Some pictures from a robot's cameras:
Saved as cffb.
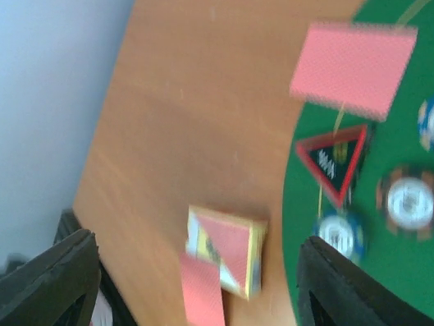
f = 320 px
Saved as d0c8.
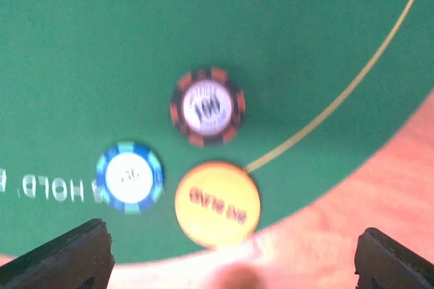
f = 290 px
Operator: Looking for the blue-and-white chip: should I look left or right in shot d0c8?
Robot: left
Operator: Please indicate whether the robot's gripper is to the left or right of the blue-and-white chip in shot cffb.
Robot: left
